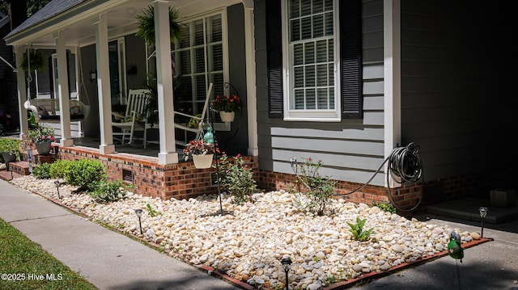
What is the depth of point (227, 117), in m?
7.242
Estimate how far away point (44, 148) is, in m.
9.820
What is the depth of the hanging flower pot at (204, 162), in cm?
634.8
